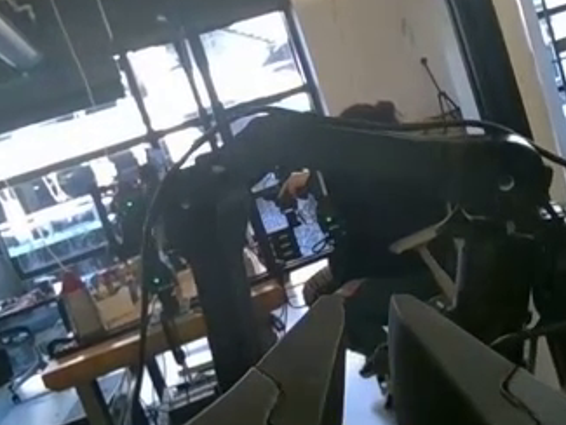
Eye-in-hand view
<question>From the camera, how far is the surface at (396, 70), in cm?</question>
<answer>Looks like 434.0 cm.</answer>
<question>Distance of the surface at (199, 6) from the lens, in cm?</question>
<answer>Depth: 425.3 cm.</answer>
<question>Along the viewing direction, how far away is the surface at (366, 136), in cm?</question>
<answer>I'd say 43.0 cm.</answer>
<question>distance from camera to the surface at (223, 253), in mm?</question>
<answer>I'd say 478 mm.</answer>
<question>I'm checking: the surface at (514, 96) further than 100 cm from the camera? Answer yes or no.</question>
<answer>No</answer>
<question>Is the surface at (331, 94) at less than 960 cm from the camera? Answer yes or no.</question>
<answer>Yes</answer>
